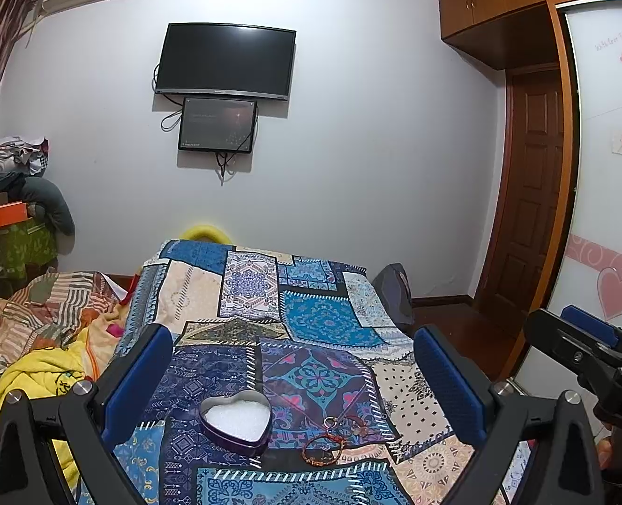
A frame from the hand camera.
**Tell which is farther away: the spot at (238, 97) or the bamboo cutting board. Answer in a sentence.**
I can't answer that: there isn't a bamboo cutting board in the photo.

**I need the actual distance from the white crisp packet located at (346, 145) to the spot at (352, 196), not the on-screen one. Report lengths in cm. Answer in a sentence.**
I'd need a view that shows the white crisp packet, and this one doesn't.

**Taking the purple heart-shaped tin located at (236, 422) as the reference, how far behind it is the spot at (84, 313) in depth in cm? Answer in a sentence.**
Taking the purple heart-shaped tin located at (236, 422) as the reference, the spot at (84, 313) is farther away by 42.8cm.

**Which is closer to the camera if you compare the door located at (531, 205) and the spot at (207, 16)? Answer in a sentence.**
When the door located at (531, 205) and the spot at (207, 16) are compared by distance to the camera, the closer is the spot at (207, 16).

